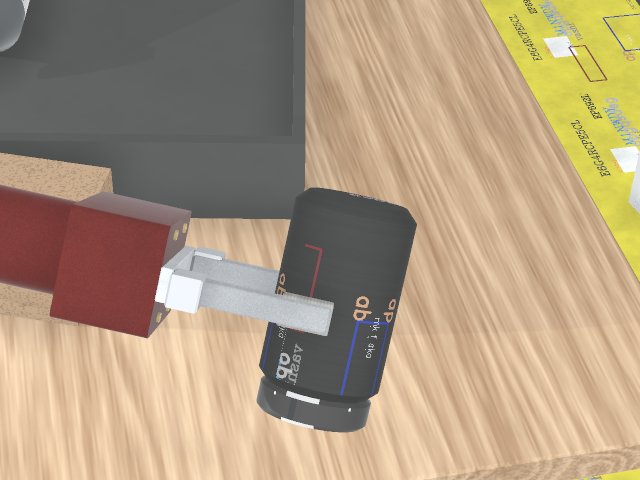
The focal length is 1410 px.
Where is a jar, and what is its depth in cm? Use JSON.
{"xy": [364, 293], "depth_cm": 68.2}
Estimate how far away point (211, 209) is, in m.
1.11
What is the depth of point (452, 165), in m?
1.17
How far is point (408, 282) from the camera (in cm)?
106.4
